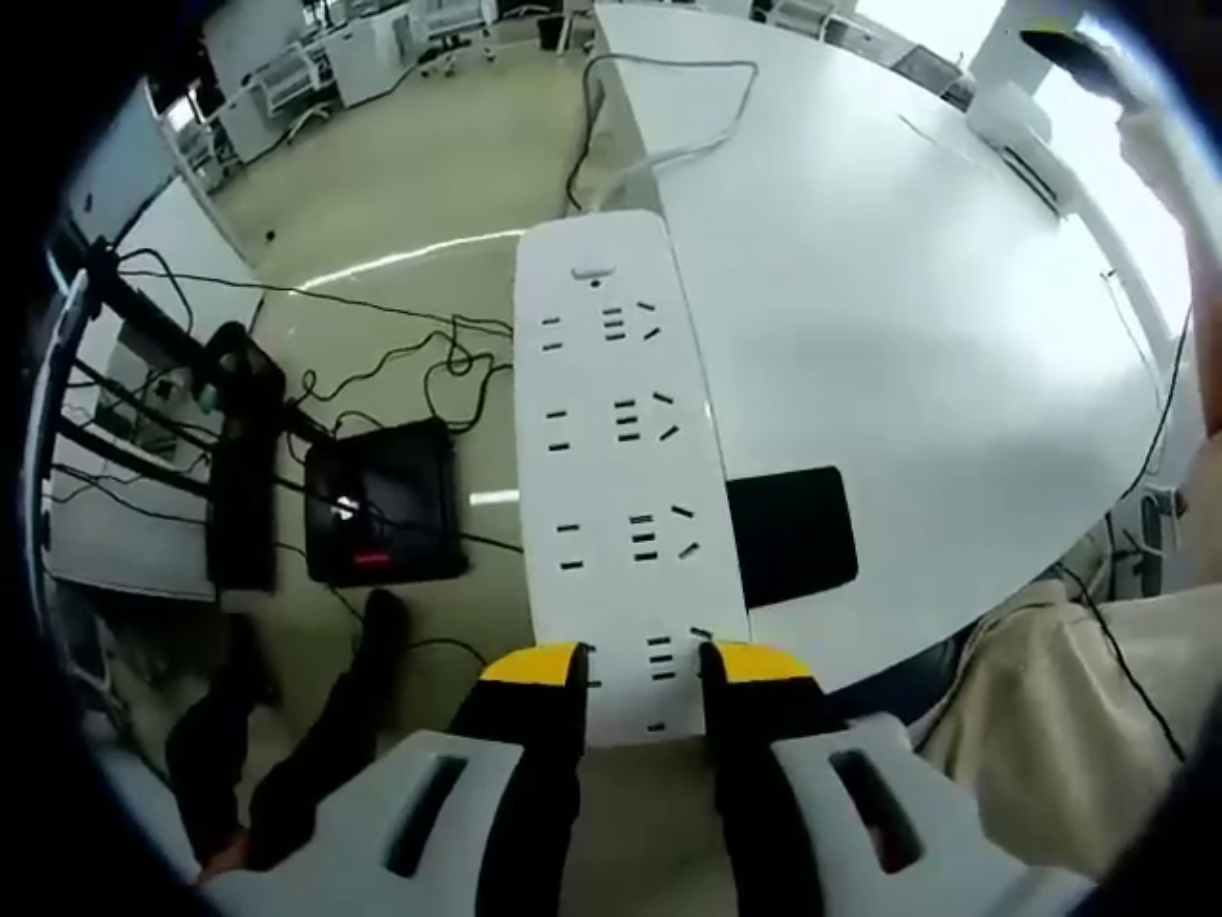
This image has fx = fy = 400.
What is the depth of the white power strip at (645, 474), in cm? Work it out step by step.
Actual span ≈ 7.1 cm
Opposite edges: (521, 495), (719, 462)
Span in the image = √((719 - 521)² + (495 - 462)²) = 201 px
Distance from the camera = focal length · actual span / span in the image = 400 · 7.1 / 201 = 14.1 cm
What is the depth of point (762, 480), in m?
0.155
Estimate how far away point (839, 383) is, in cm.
17.4
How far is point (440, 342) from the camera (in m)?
0.969
